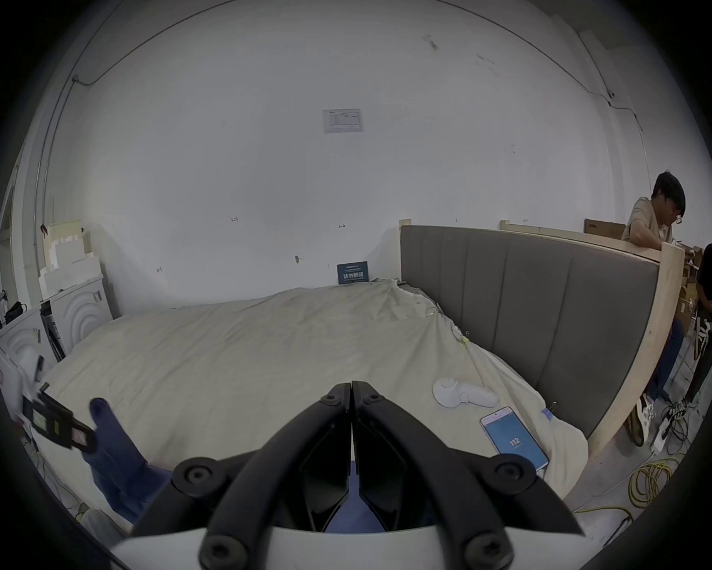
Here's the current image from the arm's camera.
Please tell me the depth of the spot at (261, 280) as seen from the camera. A rough figure will do. Write numbers in words.
One hundred twenty centimetres

which is nearer, the spot at (497, 207) or the phone seen at (513, 438)
The phone seen at (513, 438)

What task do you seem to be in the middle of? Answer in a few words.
Handling items on a bed

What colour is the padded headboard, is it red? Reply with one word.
Grey

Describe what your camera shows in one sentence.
My black gripper is in front of a bed with a pale cover, on which a phone and a white handheld device lie near a padded headboard, with a person off to the right and a plain white wall behind.

Does the spot at (433, 178) appear deeper in the image than the spot at (519, 314)? Yes or no?
Yes

Distance of the spot at (430, 195) from the lens? A rough figure will do. Write numbers in words.
One hundred twenty-two centimetres

